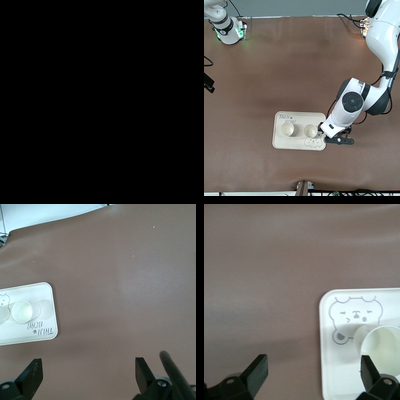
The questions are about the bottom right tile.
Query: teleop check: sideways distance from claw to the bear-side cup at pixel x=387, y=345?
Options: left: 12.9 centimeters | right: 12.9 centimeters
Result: right: 12.9 centimeters
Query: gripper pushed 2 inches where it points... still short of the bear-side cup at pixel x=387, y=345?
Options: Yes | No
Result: Yes
